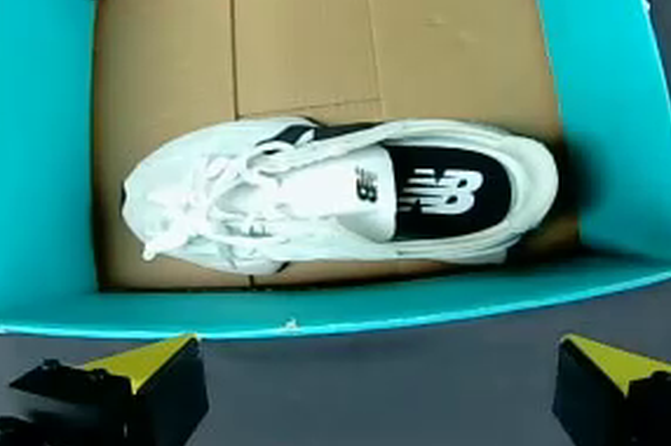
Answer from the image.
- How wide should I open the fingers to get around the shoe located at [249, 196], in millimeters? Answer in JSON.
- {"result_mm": 77}
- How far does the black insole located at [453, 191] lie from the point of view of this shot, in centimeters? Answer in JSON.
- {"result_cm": 31.8}
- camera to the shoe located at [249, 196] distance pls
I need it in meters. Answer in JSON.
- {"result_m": 0.288}
